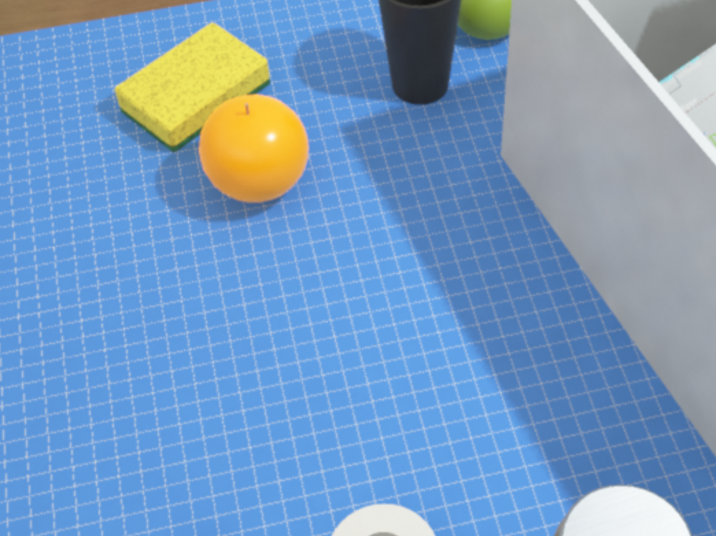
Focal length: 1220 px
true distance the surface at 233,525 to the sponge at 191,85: 37 centimetres
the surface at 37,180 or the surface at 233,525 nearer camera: The surface at 233,525
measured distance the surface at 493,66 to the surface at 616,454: 37 centimetres
